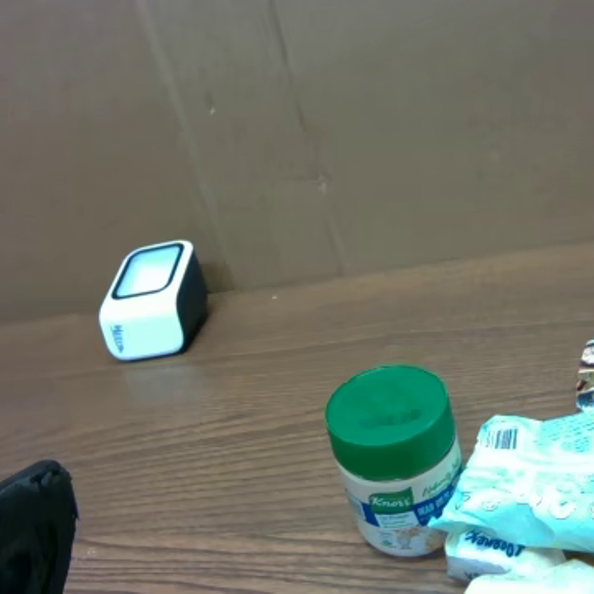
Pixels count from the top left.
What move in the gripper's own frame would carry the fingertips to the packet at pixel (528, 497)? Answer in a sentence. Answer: It's 7.9 cm to the right, 11.2 cm down and 11.0 cm forward.
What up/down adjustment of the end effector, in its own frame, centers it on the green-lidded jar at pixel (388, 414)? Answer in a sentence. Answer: For the arm to point straight at the green-lidded jar at pixel (388, 414), its up/down shift in the gripper's own frame is 9.6 cm down.
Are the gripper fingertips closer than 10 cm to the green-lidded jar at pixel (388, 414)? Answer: no
